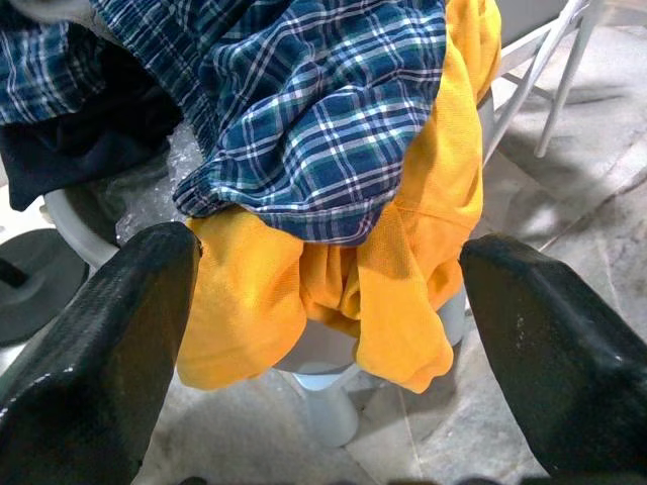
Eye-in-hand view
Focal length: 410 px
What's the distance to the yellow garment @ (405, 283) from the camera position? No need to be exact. 0.20 m
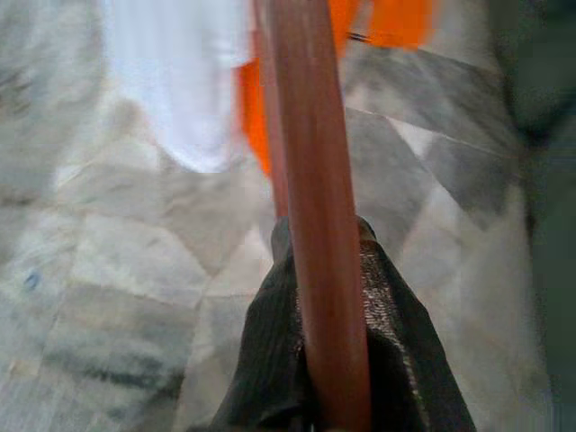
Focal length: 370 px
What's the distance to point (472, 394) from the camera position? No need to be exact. 0.76 m
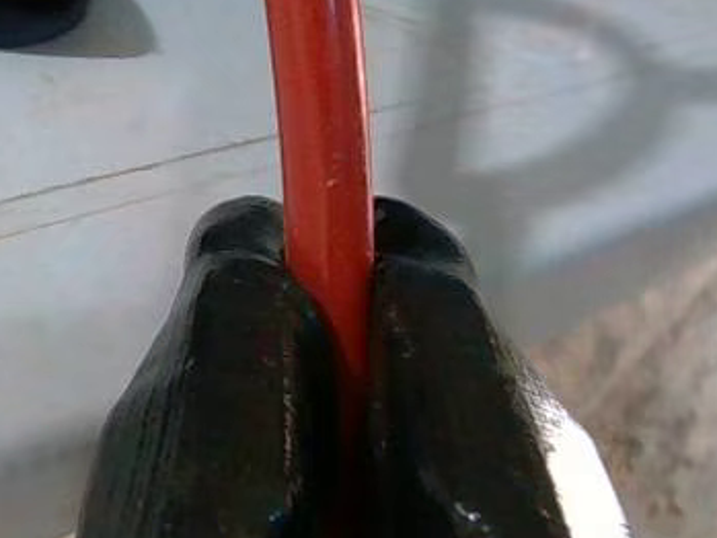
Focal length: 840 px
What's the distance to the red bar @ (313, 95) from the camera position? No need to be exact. 0.08 m
